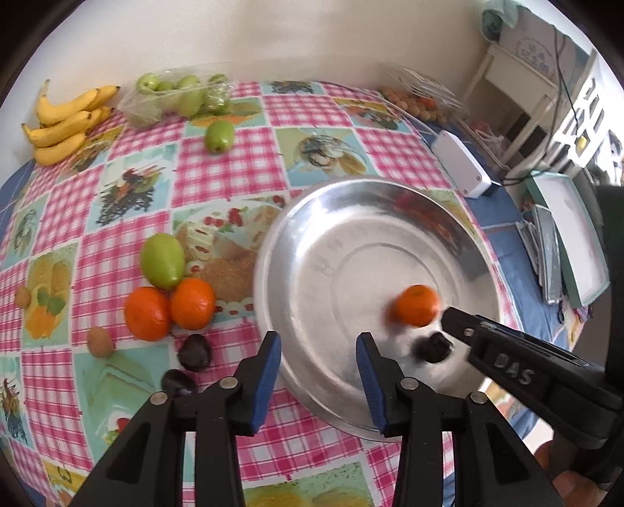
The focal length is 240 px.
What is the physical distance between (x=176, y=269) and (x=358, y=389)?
0.163 m

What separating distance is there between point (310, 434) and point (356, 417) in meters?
0.040

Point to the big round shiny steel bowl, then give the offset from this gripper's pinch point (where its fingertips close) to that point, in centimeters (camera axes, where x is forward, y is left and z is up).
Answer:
(260, 273), offset (2.9, 3.7, 3.5)

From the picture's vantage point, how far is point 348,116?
0.320 meters

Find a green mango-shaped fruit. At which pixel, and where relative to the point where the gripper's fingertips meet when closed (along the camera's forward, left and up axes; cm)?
(162, 260), offset (1.7, 11.1, 4.5)

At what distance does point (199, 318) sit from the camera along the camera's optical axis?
0.479 ft

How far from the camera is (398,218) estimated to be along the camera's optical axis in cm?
24.0

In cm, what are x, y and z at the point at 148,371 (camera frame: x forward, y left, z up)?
(14.2, 13.1, -7.6)

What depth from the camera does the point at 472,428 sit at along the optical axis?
0.160 feet

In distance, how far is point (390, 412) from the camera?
0.065 metres

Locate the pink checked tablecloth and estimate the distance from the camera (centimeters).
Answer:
[218,172], 23.1 centimeters

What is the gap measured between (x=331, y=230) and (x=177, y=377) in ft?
0.582

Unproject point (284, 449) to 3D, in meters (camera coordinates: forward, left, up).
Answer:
(0.140, 0.023, -0.128)

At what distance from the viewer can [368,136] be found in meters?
0.307

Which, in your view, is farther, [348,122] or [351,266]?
[348,122]

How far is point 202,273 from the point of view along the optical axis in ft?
0.605

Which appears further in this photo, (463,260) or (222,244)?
(463,260)

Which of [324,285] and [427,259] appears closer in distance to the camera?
[324,285]

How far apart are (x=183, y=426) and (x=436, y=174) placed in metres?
0.391

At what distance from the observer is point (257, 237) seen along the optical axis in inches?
8.14

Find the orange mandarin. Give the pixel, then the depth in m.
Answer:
(415, 305), 0.173 m
